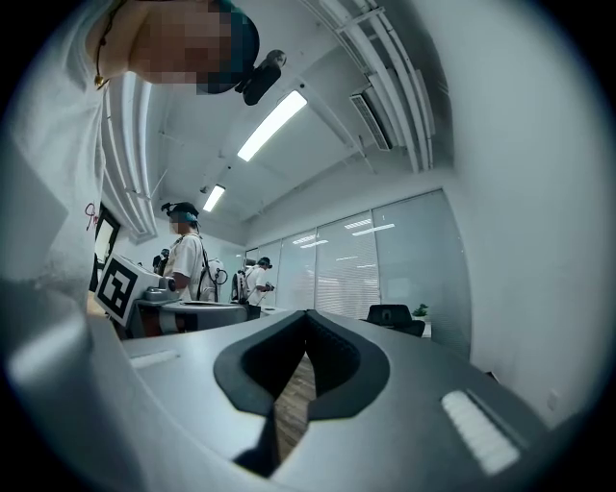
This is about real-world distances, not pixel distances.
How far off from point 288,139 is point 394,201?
215.5cm

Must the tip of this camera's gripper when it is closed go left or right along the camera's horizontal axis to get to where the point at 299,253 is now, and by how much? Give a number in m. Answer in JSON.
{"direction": "left", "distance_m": 0.188}

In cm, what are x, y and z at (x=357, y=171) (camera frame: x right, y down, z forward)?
(100.7, -142.7, 274.5)

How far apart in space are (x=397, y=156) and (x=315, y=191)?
197.8 centimetres

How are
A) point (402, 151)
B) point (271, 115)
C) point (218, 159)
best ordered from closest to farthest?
point (271, 115)
point (402, 151)
point (218, 159)

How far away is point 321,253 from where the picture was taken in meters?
2.819

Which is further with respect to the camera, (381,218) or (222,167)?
(222,167)

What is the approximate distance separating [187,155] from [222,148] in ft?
3.277

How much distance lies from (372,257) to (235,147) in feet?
10.340

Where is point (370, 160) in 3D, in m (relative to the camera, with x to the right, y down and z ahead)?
(1.237, -1.610, 2.589)

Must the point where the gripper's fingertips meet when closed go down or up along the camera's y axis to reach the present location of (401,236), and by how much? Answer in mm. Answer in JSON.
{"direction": "up", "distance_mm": 110}

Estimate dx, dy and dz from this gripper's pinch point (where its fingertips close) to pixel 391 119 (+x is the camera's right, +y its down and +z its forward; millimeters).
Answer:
(1011, -1529, 1212)

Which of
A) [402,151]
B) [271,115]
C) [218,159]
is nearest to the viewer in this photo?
[271,115]

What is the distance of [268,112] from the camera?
179.5 cm

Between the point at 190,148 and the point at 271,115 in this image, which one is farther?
the point at 190,148

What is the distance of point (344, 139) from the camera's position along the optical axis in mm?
2323

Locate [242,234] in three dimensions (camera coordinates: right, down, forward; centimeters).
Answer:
(-254.4, -22.8, 529.8)

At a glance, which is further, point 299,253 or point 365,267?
point 299,253

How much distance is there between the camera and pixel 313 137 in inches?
91.17

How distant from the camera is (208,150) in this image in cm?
237.3

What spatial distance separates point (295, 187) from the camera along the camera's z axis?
3.851 m

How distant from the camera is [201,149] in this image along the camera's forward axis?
91.59 inches

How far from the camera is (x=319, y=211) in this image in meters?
3.185

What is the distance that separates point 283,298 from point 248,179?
3.011 m

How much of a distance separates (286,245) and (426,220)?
3.004 metres

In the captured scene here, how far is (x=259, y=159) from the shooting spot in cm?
280.1

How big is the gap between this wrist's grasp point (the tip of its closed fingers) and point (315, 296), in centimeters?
269.8
